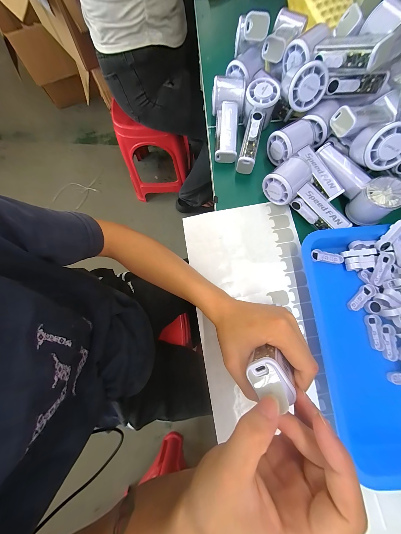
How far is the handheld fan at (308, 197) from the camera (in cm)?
31.3
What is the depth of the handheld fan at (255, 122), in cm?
34.7
